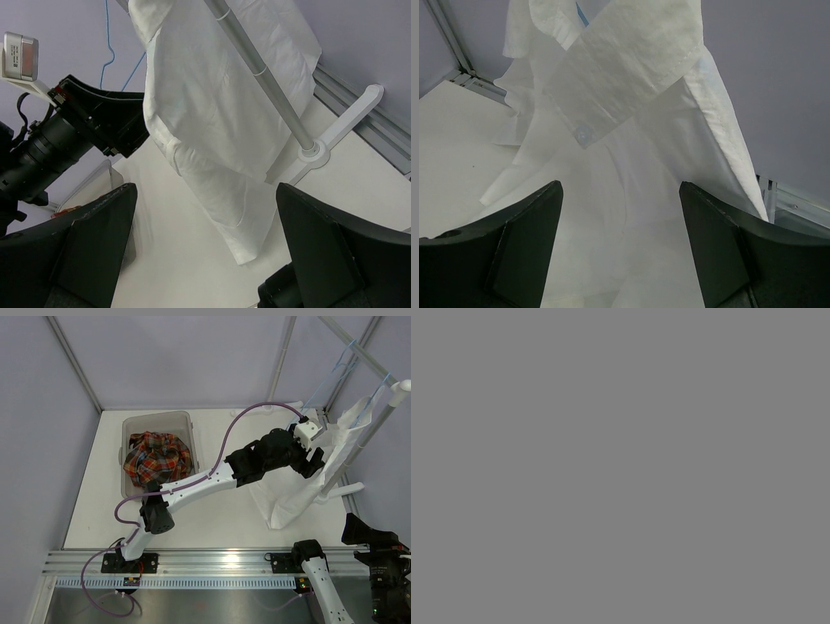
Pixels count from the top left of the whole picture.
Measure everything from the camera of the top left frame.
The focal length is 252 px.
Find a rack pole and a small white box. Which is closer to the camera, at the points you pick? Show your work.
Rack pole: pixel (256, 64), depth: about 35.2 cm
Small white box: pixel (20, 55), depth: about 23.7 cm
Compare the depths: 23.7 < 35.2
Closer to the camera: small white box
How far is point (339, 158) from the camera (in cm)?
49.7
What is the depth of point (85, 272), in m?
0.090
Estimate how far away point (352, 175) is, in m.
0.466
